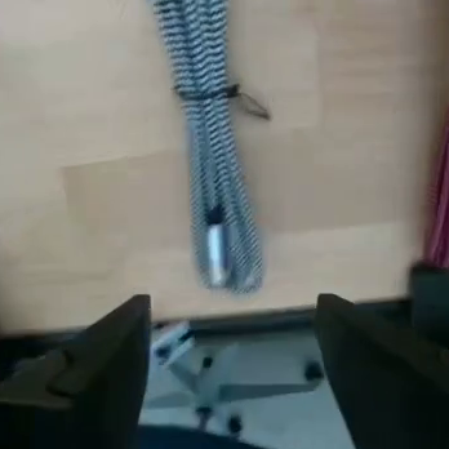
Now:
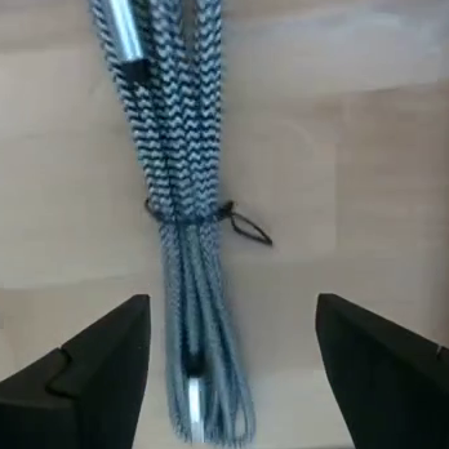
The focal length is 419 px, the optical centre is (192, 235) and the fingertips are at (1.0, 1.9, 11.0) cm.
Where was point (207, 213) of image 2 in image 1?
[218, 89]
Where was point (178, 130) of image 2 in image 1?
[196, 23]
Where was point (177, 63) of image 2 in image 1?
out of view
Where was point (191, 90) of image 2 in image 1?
out of view
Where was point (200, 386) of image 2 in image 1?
[219, 232]
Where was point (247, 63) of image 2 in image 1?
out of view
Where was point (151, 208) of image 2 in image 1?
[177, 90]
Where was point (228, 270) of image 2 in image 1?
[239, 140]
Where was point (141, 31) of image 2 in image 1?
out of view
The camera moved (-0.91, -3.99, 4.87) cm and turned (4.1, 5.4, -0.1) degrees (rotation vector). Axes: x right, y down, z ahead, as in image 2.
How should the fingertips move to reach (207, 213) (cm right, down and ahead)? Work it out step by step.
Match in image 1: (218, 89)
Lens distortion: small
Corrected for the turn = (218, 89) rotated by (-4.1, -5.4, 0.1) degrees = (179, 122)
Parallax in y = 122 − 213 = -91 px
Pixels from centre = 122 − 235 = -113 px
Depth = (focal length × move down − pixels from centre × move ahead) / parallax = (419 × (-3.99) − (-113) × 4.87) / (-91) = (-1671.81 − (-550.31)) / (-91) = -1121.5 / (-91) = 12.3 cm
Right of the camera = (x − centre x) × depth / focal length = (207 − 192) × 12.3 / 419 = 0.4 cm
Down from the camera = (y − centre y) × depth / focal length = (213 − 235) × 12.3 / 419 = -0.6 cm
Offset = (right, down, depth) − fingertips = (0.4, -0.6, 12.3) − (1.0, 1.9, 11.0) = (-0.6, -2.5, 1.3) cm
Would the fingertips close on that exact spot? no
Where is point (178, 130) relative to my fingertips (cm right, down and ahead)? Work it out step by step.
Match in image 1: (196, 23)
Lens distortion: small
Corrected for the turn = (196, 23) rotated by (-4.1, -5.4, 0.1) degrees = (157, 59)
Parallax in y = 59 − 130 = -71 px
Pixels from centre = 59 − 235 = -176 px
Depth = (focal length × move down − pixels from centre × move ahead) / parallax = (419 × (-3.99) − (-176) × 4.87) / (-71) = (-1671.81 − (-857.12)) / (-71) = -814.69 / (-71) = 11.5 cm
Right of the camera = (x − centre x) × depth / focal length = (178 − 192) × 11.5 / 419 = -0.4 cm
Down from the camera = (y − centre y) × depth / focal length = (130 − 235) × 11.5 / 419 = -2.9 cm
Offset = (right, down, depth) − fingertips = (-0.4, -2.9, 11.5) − (1.0, 1.9, 11.0) = (-1.4, -4.8, 0.5) cm
Would the fingertips close on that exact spot? no
